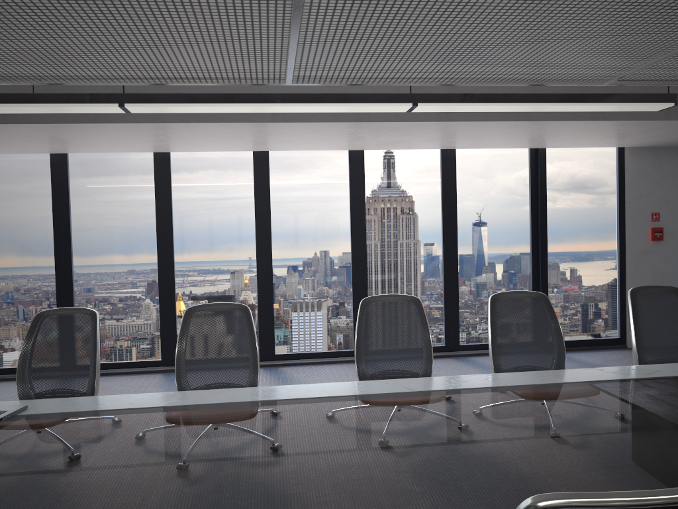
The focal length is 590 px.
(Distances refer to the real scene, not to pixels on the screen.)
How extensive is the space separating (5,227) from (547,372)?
6103 millimetres

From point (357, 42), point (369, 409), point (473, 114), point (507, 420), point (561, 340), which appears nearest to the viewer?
point (357, 42)

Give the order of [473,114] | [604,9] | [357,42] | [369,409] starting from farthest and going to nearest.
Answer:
[473,114] → [369,409] → [357,42] → [604,9]

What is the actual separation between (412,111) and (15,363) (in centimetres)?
543

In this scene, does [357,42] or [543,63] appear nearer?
[357,42]

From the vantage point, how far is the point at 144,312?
6.91m

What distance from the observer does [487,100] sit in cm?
421

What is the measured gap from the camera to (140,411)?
2793 millimetres

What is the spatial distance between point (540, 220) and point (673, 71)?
4593mm

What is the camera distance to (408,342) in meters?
3.65

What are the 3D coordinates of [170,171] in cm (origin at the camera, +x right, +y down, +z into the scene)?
(-197, -97, 688)

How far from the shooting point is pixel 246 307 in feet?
11.7

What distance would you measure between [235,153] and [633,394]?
5.24 meters

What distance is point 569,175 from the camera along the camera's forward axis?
24.3ft

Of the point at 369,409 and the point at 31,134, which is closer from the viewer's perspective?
the point at 369,409

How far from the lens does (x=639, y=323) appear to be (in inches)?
148

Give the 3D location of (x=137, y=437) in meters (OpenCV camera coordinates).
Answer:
(-0.84, 0.76, 2.44)

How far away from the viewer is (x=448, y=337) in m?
7.33

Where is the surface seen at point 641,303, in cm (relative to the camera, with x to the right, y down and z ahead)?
(196, 32, 381)

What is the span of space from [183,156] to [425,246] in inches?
122

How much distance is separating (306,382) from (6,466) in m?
4.19

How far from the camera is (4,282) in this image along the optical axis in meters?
6.72

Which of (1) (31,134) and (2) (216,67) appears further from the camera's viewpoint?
(1) (31,134)
